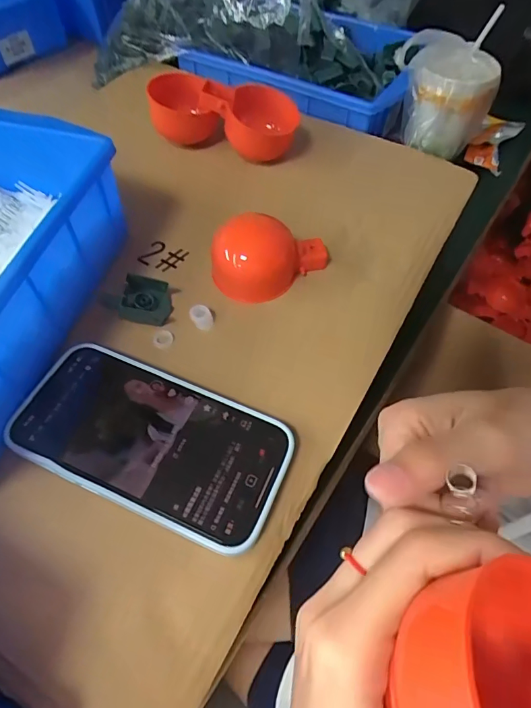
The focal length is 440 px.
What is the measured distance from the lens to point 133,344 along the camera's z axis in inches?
11.22

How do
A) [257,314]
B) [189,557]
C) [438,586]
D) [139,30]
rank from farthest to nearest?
[139,30] → [257,314] → [189,557] → [438,586]

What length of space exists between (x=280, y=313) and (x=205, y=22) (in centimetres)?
32.8

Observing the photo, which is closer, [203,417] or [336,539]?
[203,417]

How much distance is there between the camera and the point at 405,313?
0.318m

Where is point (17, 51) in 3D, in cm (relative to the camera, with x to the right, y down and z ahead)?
(-34.2, -41.7, 60.4)

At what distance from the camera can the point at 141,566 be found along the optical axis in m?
0.216

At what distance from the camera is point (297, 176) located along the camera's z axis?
0.385 m

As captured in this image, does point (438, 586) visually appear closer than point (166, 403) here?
Yes

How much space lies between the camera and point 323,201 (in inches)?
14.28

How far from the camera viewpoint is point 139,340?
288 millimetres

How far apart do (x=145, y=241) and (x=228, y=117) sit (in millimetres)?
127

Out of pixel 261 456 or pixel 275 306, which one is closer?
pixel 261 456

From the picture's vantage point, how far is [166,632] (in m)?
0.204

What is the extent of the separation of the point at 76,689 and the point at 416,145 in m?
0.460

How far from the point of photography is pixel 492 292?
0.713m

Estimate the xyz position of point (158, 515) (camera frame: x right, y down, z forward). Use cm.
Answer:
(-5.3, 8.1, 21.9)

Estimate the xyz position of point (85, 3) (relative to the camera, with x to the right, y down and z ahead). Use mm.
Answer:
(-248, -483, 605)

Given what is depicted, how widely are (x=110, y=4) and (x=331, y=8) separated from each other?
32.8 cm

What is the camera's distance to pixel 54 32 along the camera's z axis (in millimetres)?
648

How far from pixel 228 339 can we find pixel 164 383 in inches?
2.25

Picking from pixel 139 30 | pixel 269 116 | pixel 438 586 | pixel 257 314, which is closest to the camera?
pixel 438 586

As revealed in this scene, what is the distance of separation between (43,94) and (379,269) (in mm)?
682
